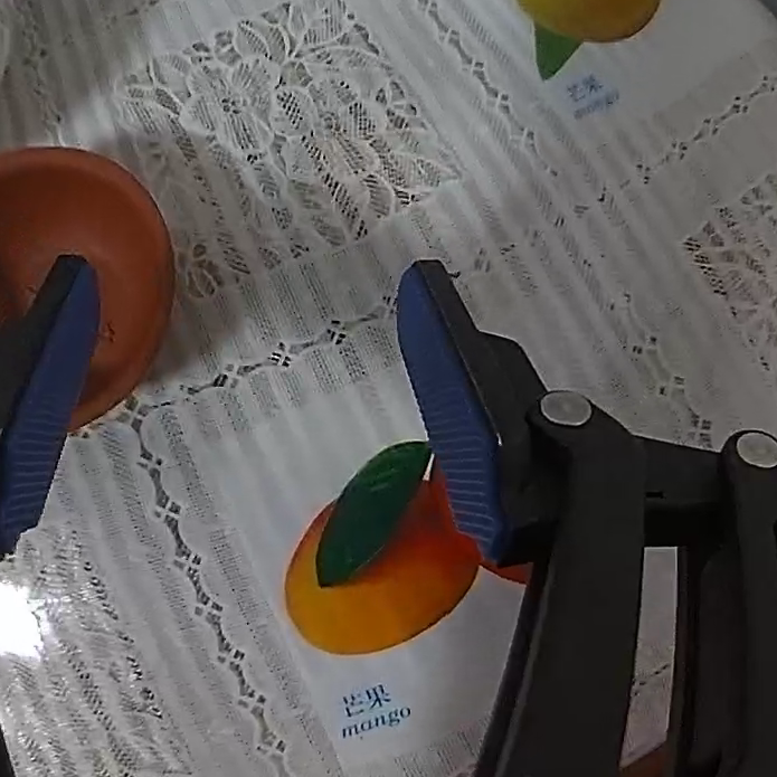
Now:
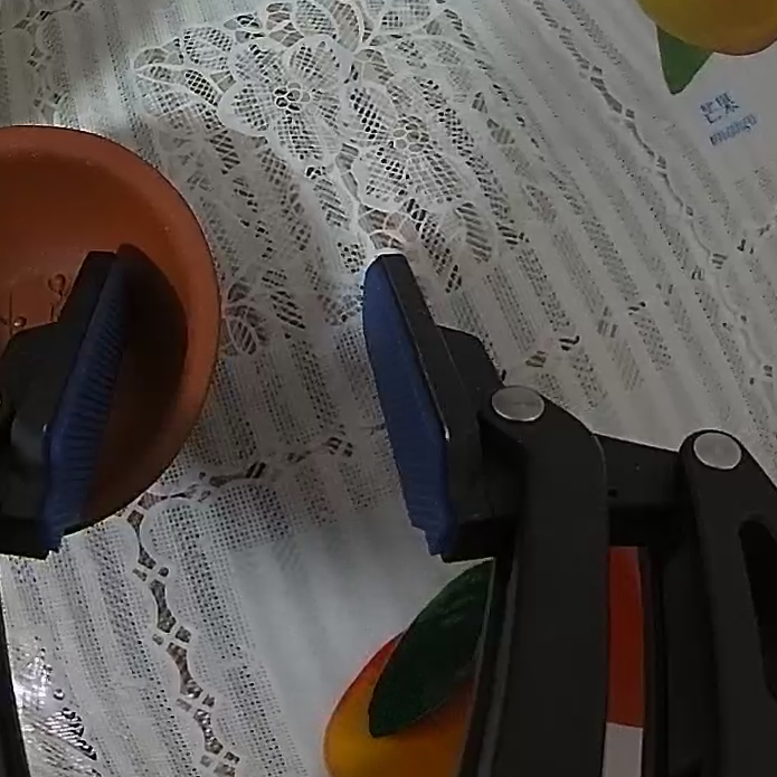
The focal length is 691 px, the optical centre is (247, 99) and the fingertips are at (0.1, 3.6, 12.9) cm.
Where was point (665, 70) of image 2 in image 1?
[539, 60]
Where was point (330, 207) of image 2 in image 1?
[265, 182]
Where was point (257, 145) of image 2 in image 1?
[210, 142]
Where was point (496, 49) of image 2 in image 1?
[396, 53]
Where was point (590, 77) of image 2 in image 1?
[473, 71]
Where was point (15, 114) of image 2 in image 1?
[27, 134]
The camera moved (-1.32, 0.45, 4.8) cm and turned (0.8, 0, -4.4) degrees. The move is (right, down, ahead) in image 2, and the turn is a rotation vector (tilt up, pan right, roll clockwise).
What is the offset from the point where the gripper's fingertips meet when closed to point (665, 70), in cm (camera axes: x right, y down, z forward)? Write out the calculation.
In image 1: (539, 60)
Lens distortion: too large to triangulate
Estimated depth ~ 14.2 cm
Right of the camera ~ 9.9 cm
Down from the camera ~ -0.7 cm
From the fingertips = (right, down, depth) - fingertips = (9.9, -0.7, 14.2) - (0.1, 3.6, 12.9) = (9.8, -4.3, 1.3) cm
If I closed now, would that point be between the fingertips? no
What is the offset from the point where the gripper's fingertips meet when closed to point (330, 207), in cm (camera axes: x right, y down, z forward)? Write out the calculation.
In image 1: (265, 182)
Lens distortion: small
Corrected for the turn = (265, 182) rotated by (-0.8, 0, 4.4) degrees = (258, 193)
Shift in x = 258 - 330 = -72 px
Pixels from centre = 258 - 247 = 11 px
Depth = (focal length * move right - pixels from centre * move ahead) / shift = (691 * (-1.32) - 11 * 4.8) / (-72) = (-912.12 - 52.8) / (-72) = -964.92 / (-72) = 13.4 cm
Right of the camera = (x - centre x) * depth / focal length = (330 - 247) * 13.4 / 691 = 1.6 cm
Down from the camera = (y - centre y) * depth / focal length = (207 - 99) * 13.4 / 691 = 2.1 cm
From the fingertips = (right, down, depth) - fingertips = (1.6, 2.1, 13.4) - (0.1, 3.6, 12.9) = (1.5, -1.5, 0.5) cm
If I closed now, would that point be between the fingertips? maybe
